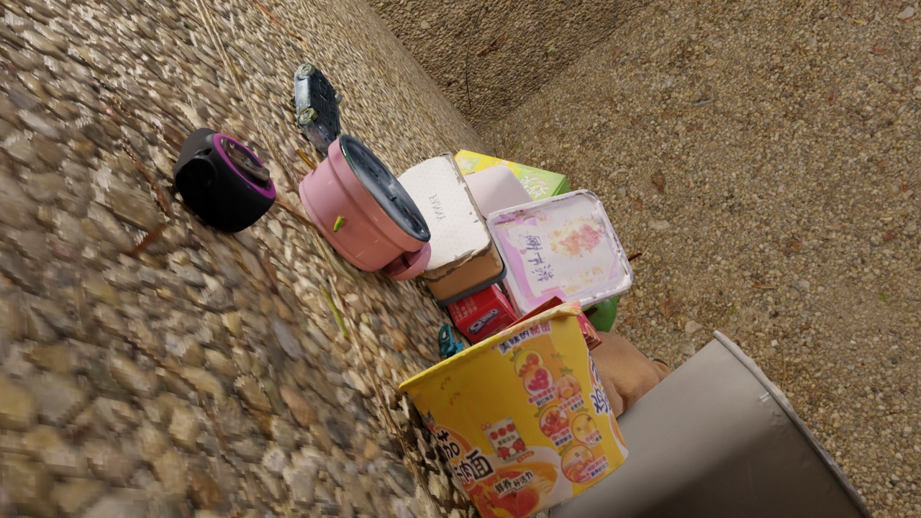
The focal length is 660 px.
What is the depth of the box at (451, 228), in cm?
71.3
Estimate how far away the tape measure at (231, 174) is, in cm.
39.3
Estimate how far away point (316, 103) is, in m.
0.685
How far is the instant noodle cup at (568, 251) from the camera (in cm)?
79.0
